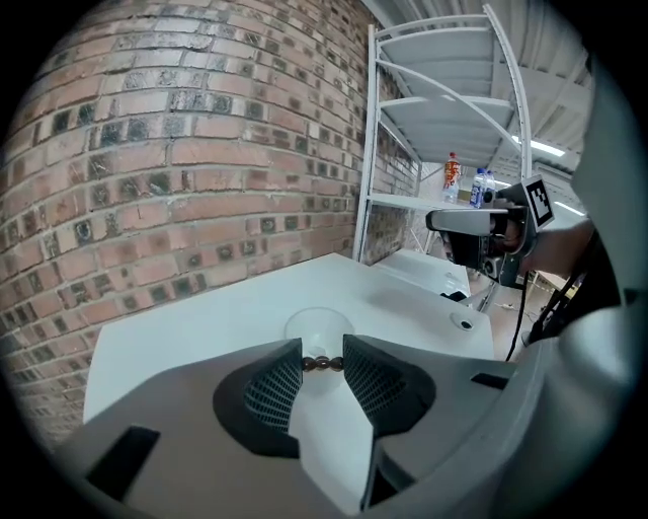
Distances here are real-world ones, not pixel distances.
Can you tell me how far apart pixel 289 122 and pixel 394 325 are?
59.7cm

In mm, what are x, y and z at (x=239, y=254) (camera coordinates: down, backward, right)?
(-8, -385, -231)

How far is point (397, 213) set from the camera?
3.778 ft

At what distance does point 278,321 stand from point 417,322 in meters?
0.312

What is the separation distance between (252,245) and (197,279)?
0.170m

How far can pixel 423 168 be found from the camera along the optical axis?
1.232 meters

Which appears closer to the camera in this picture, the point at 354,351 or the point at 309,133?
the point at 354,351

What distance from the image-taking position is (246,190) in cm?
34.4

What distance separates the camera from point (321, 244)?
0.611 metres

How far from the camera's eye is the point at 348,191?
2.058ft

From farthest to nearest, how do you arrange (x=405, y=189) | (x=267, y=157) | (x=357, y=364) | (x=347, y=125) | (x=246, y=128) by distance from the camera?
(x=405, y=189) > (x=347, y=125) > (x=267, y=157) > (x=246, y=128) > (x=357, y=364)

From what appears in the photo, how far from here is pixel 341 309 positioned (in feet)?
1.134

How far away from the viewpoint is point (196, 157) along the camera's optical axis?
9.31 inches

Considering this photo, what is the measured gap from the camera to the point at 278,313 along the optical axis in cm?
31.7

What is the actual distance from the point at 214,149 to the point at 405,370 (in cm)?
45.3

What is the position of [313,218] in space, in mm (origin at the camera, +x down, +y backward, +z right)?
(-141, -537, -40)

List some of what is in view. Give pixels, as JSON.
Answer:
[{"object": "cup", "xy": [318, 325]}, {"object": "spoon", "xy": [322, 362]}]

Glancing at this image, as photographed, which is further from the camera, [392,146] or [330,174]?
[392,146]
